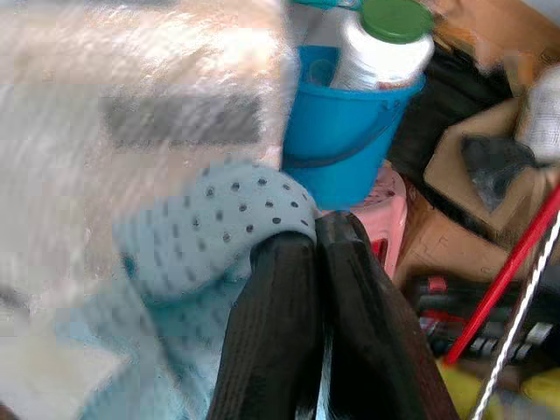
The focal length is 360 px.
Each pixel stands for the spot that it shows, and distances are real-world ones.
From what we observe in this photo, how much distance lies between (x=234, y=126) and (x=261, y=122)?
2.2 cm

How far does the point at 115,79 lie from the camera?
260mm

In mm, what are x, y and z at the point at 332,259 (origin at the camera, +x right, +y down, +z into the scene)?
(11, 11, 72)

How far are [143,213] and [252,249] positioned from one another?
0.046 meters

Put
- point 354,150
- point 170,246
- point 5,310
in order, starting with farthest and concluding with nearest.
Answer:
1. point 354,150
2. point 5,310
3. point 170,246

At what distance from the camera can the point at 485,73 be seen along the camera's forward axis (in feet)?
2.169

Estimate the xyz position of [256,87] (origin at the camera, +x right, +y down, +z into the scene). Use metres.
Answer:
(-0.019, -0.092, 0.279)

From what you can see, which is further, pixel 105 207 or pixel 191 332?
pixel 105 207

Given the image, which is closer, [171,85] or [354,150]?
[171,85]

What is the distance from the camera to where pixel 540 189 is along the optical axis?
52.3 centimetres

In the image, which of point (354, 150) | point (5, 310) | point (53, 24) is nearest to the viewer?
point (53, 24)

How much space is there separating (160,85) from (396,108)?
324mm

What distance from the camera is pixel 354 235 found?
8.0cm

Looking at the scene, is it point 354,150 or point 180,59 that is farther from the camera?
point 354,150

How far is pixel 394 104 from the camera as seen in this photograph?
46.6 cm

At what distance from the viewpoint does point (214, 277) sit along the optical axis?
0.314ft

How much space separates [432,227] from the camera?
0.671 meters

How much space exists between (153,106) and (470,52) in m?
0.623

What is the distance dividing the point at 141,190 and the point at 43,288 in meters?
0.155

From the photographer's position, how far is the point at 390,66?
48.8cm

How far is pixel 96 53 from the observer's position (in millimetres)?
251

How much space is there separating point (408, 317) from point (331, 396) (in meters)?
0.021

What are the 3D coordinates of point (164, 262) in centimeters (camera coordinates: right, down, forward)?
(-3.3, 1.7, 10.1)
